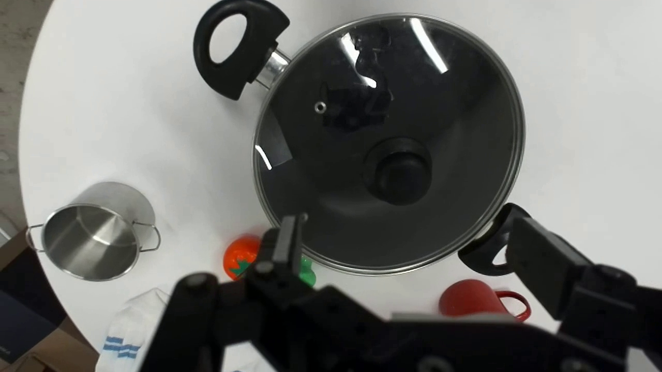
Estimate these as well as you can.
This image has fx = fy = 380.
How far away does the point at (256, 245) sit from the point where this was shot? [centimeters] Around 46.8 cm.
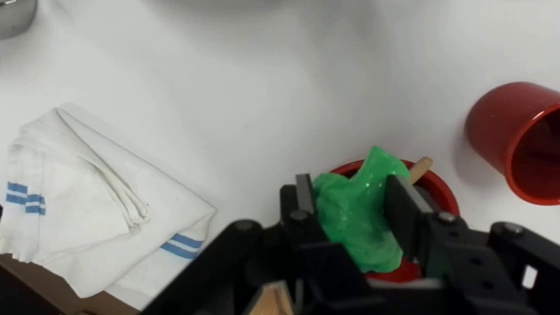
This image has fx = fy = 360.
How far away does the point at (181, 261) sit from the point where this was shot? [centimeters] Around 41.8 cm.
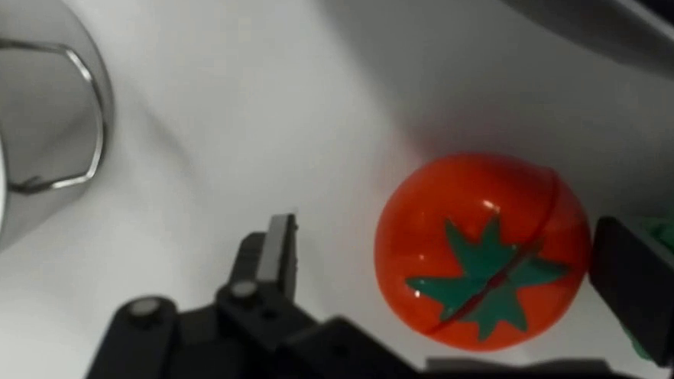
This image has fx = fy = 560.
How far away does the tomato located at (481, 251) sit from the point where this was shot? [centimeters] Around 14.4 cm.
